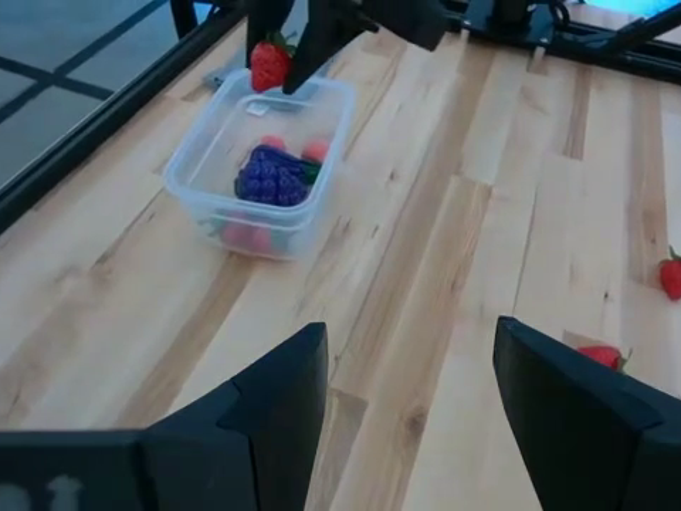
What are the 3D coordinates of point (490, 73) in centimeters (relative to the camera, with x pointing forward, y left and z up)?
(60.1, -19.9, 24.2)

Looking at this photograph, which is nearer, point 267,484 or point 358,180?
point 267,484

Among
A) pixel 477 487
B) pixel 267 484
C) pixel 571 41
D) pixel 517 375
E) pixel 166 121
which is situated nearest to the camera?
pixel 267 484

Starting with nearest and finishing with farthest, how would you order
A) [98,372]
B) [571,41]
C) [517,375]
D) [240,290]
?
[517,375], [98,372], [240,290], [571,41]

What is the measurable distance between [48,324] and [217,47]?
1.374ft

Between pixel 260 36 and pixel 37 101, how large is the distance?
210.1cm

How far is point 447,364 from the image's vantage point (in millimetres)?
356

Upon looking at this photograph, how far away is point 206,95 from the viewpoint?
0.56 metres

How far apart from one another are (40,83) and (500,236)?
2305 millimetres

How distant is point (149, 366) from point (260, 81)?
0.23 meters

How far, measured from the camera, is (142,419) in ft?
1.08

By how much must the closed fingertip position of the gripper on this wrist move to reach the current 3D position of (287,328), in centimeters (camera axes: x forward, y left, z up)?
(26.5, 5.9, -3.9)

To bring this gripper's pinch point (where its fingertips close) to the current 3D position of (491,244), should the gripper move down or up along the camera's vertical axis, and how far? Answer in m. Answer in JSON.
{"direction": "up", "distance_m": 0.030}

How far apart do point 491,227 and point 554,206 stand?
77mm

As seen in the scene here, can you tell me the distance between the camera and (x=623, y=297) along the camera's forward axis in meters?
0.39

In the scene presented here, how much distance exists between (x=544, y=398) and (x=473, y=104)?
54.0cm

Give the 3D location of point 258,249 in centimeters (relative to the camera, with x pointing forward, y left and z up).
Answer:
(39.8, 6.9, 0.5)

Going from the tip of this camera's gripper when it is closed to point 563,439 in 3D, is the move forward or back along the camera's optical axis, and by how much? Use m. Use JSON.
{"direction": "back", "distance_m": 0.036}

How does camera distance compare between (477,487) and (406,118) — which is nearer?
(477,487)

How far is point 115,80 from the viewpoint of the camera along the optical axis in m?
2.08

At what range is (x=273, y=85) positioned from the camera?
33.9 cm

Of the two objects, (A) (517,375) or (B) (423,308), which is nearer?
(A) (517,375)

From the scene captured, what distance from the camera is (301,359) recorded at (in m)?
0.08

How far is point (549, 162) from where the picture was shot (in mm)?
498

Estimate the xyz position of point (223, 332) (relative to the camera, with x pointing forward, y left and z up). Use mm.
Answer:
(371, 93, -62)

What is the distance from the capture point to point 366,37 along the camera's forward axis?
0.65 metres

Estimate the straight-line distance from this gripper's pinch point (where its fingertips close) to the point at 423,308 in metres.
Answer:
0.28
